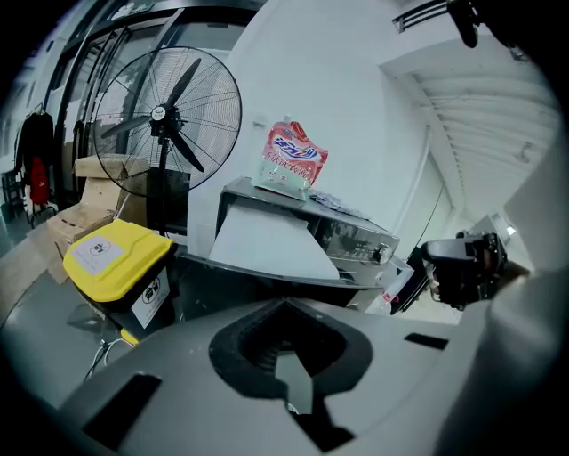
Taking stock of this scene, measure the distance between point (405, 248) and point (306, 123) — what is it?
241.0 centimetres

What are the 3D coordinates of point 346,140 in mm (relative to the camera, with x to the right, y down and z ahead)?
(518, -739, 935)

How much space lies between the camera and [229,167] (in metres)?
0.845

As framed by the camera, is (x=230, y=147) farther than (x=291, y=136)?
Yes

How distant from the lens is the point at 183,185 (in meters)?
1.097

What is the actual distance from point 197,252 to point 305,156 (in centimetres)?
107.8

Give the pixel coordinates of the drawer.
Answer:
(268, 242)

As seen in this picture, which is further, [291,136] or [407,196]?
[407,196]

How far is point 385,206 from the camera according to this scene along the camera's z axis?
132.7 centimetres

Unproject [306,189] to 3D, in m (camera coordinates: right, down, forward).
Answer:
(0.066, -0.118, 0.382)

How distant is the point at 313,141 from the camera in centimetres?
89.6

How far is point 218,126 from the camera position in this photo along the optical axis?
1.859 feet

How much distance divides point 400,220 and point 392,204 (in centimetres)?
34.1

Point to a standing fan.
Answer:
(169,111)

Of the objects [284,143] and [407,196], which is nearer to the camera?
[284,143]

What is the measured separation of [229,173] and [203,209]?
1.092ft

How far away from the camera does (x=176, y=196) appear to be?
44.48 inches

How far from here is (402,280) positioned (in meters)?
1.168

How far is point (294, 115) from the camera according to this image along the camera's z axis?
0.789 m
